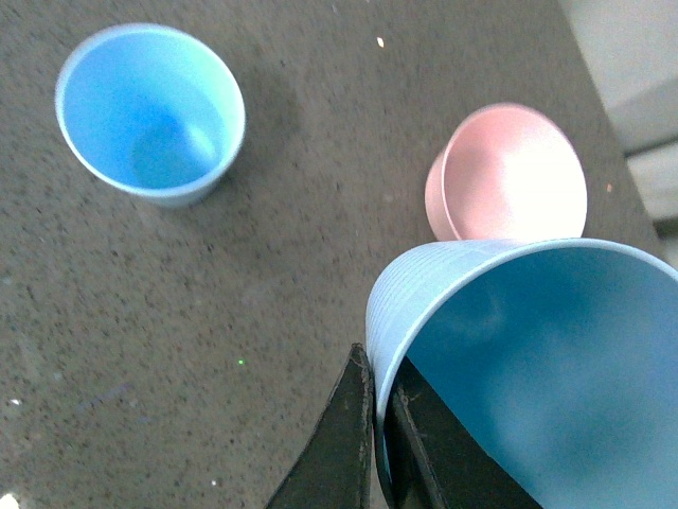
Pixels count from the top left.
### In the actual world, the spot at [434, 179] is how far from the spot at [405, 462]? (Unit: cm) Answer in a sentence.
The distance from the spot at [434, 179] to the spot at [405, 462] is 23.7 cm.

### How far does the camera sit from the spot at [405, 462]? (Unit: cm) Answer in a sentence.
In camera coordinates, the spot at [405, 462] has a depth of 7.5 cm.

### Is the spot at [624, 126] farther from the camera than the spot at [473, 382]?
Yes

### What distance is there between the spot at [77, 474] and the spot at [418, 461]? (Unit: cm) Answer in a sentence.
The segment joining the spot at [77, 474] and the spot at [418, 461] has a length of 24.6 cm.

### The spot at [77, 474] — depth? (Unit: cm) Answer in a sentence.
The camera is separated from the spot at [77, 474] by 23.3 cm.

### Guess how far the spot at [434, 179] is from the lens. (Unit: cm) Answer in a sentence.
The z-distance from the camera to the spot at [434, 179] is 28.7 cm.

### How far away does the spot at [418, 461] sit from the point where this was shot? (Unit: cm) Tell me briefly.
The depth at the spot at [418, 461] is 6.6 cm.

